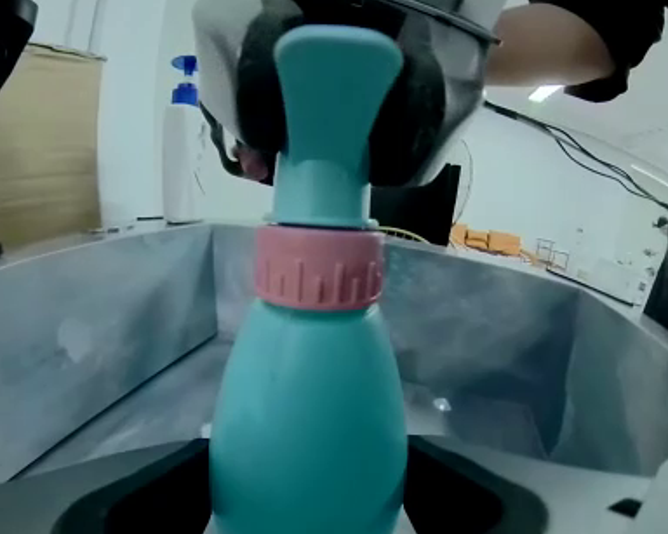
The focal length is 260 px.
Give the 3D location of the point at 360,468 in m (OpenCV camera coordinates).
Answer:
(0.007, 0.048, 0.051)

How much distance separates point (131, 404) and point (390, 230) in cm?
125.3

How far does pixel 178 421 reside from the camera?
0.163 m

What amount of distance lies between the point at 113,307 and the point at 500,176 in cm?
398.9

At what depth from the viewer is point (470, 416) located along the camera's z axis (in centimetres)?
19.6

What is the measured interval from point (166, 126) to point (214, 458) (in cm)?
28.0

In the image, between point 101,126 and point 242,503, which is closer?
point 242,503

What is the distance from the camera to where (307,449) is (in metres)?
0.048

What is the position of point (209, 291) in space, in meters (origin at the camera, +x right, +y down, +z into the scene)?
(-0.140, 0.025, 0.276)

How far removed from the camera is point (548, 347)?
0.633 ft

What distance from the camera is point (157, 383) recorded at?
0.198 meters

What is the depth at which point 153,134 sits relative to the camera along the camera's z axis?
1.030ft

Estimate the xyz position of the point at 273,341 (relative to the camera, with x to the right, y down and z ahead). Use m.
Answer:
(-0.013, 0.016, 0.053)

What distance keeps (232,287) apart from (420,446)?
257 millimetres

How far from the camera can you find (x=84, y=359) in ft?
0.445

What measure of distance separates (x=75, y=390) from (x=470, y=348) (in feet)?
1.070

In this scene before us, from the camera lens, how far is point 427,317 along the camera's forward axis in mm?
221

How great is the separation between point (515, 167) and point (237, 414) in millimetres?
4076

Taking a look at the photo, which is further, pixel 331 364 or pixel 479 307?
pixel 479 307

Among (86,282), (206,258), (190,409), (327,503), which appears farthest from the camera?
(206,258)

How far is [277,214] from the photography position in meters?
0.056

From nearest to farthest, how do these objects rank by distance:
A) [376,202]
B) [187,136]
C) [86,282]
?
[86,282]
[187,136]
[376,202]

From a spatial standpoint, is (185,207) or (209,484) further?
(185,207)
